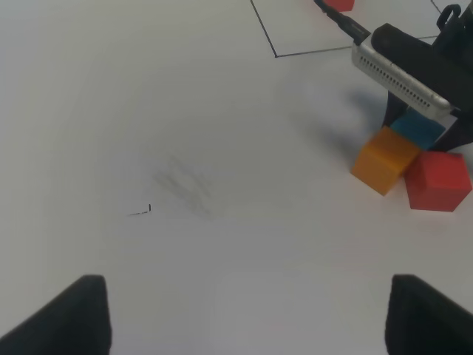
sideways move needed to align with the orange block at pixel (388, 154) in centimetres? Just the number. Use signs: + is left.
-12.4
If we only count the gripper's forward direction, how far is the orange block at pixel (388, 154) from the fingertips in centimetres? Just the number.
25.9
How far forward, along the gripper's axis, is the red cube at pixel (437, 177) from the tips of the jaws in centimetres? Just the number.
24.6
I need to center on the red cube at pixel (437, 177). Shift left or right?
right
